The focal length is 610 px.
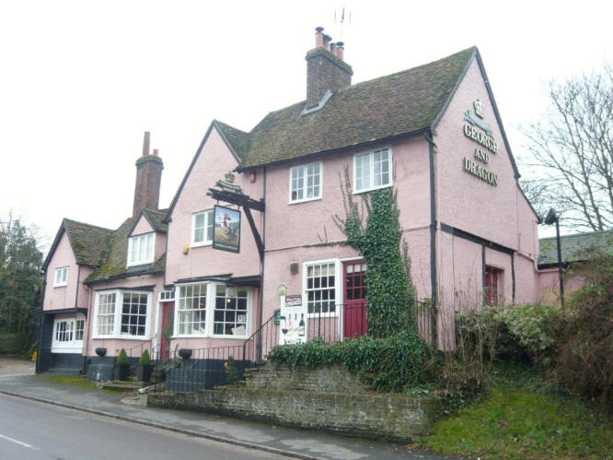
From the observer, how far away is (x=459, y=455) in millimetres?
11023

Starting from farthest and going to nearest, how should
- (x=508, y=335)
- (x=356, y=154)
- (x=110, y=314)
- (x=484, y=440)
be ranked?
(x=110, y=314)
(x=356, y=154)
(x=508, y=335)
(x=484, y=440)

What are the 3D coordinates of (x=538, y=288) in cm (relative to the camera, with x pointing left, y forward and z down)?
(-797, 2086, 199)

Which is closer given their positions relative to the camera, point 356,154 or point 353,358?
point 353,358

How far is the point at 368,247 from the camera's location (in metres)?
16.0

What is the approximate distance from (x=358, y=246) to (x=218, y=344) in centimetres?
595

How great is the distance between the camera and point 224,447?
12180 mm

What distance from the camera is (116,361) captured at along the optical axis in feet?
75.5

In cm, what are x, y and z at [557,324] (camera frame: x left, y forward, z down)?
(-516, 1250, 193)

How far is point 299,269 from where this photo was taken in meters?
17.4

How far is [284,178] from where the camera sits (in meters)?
18.5

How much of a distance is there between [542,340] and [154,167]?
64.9 feet

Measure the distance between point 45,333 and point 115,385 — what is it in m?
9.50

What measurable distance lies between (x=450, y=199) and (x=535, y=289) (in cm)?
650

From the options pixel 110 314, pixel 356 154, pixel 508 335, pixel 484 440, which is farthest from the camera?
pixel 110 314

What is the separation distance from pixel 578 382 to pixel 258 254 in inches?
410

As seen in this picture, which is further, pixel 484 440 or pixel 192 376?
pixel 192 376

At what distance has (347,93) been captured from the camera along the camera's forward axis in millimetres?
20109

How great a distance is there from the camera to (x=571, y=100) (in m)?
27.3

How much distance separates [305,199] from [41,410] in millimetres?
9287

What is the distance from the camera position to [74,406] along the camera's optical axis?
17406mm

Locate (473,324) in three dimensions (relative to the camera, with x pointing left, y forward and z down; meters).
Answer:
(-3.93, 14.31, 2.21)

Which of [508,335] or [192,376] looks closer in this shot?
[508,335]
